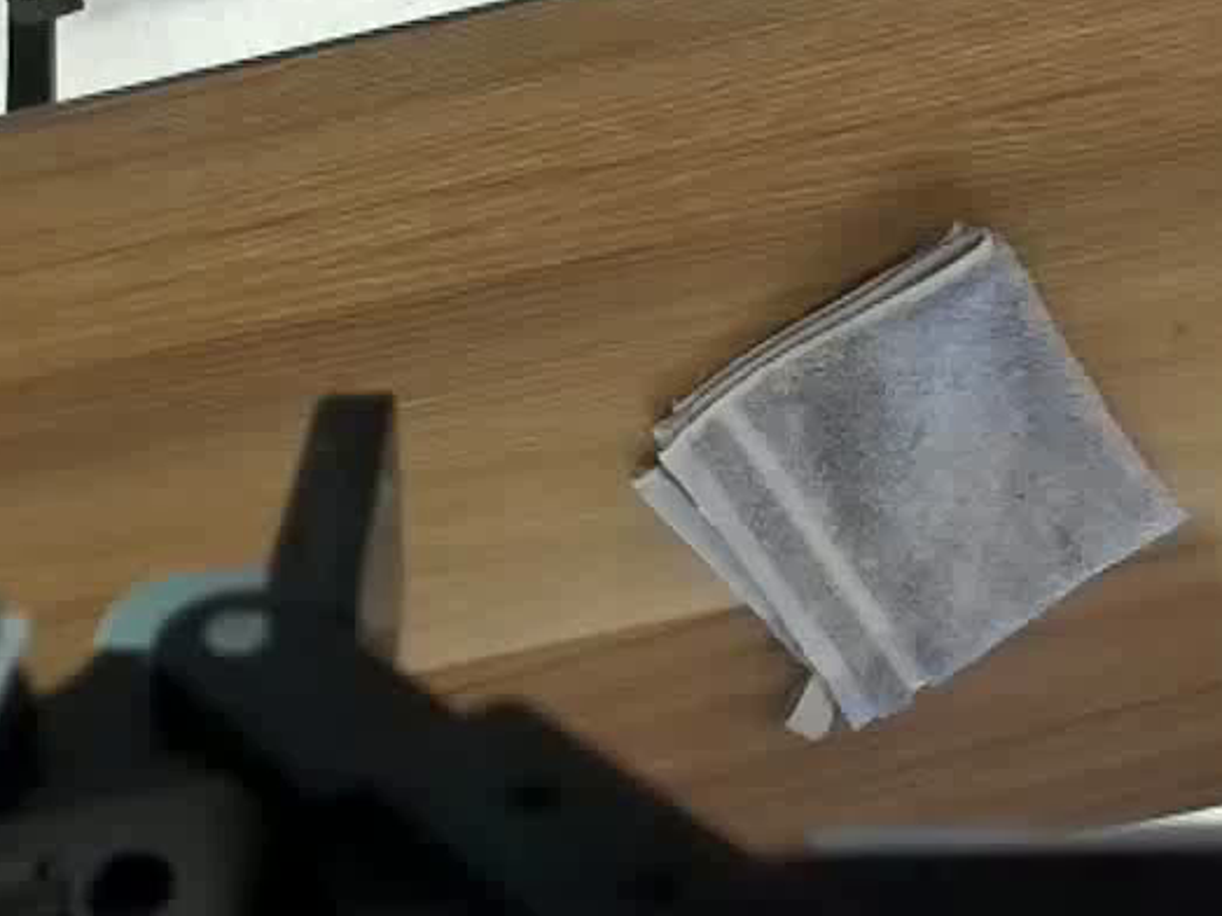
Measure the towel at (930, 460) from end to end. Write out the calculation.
Real size ≈ 17.7 cm
Edge pixels: (732, 590), (1076, 365)
Size in pixels = √((1076 − 732)² + (590 − 365)²) = 411 px
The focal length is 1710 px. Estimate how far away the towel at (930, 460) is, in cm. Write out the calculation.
Distance from the camera = focal length × real size ÷ size in pixels = 1710 × 17.7 ÷ 411 = 73.6 cm
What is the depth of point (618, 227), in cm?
70.3
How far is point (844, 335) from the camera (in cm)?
70.9
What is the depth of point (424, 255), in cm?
70.0
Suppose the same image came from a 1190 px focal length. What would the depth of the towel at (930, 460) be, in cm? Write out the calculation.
Distance from the camera = focal length × real size ÷ size in pixels = 1190 × 17.7 ÷ 411 = 51.2 cm
